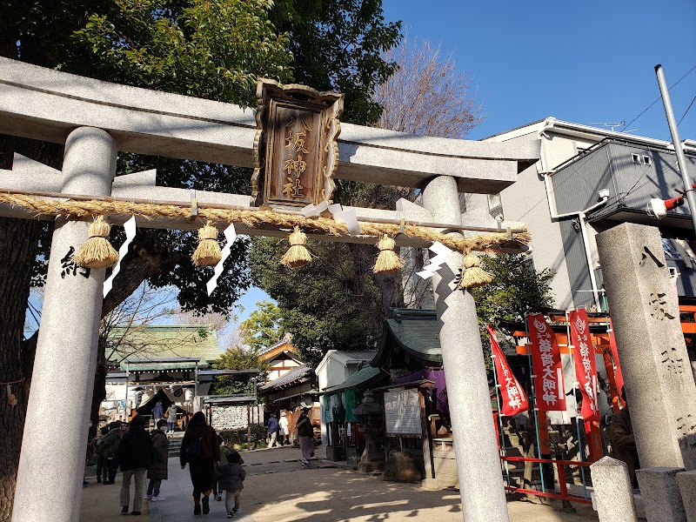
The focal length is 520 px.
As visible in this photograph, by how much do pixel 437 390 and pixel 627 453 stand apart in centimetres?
453

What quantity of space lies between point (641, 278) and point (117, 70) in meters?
7.51

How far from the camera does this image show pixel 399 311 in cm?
1536

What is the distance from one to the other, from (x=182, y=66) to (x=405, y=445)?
11.3 metres

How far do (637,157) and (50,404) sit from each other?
1713 cm

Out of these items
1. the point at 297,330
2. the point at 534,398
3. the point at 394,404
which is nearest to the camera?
the point at 534,398

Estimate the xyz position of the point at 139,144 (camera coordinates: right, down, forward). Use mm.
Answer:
(-2125, -1185, 5262)

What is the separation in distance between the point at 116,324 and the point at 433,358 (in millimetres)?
10745

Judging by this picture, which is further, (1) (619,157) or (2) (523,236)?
(1) (619,157)

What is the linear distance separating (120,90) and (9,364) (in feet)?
11.7

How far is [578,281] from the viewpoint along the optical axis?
17031mm

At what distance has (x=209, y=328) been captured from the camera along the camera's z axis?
31.6m

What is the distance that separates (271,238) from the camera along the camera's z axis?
23.2 meters

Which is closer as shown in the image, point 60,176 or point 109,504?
point 60,176

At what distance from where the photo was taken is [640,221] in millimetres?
15961

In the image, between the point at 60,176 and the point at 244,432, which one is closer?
the point at 60,176

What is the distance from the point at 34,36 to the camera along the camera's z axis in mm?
7297

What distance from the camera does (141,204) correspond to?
482cm

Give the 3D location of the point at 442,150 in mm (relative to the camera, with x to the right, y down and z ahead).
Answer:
(1142, -1332, 6242)

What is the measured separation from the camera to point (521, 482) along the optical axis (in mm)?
10688

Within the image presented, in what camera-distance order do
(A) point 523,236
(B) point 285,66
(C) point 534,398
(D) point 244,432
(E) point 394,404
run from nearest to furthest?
(A) point 523,236 < (B) point 285,66 < (C) point 534,398 < (E) point 394,404 < (D) point 244,432

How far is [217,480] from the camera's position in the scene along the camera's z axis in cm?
948

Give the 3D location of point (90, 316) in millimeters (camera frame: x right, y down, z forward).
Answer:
(-2248, 481, 4496)
